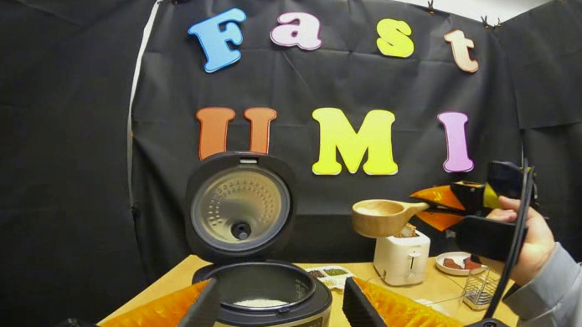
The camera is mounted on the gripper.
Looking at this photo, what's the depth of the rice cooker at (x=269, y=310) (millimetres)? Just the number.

324

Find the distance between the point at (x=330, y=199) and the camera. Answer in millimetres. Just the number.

967

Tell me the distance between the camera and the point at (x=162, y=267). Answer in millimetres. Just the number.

917

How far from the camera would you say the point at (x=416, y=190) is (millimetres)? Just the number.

972

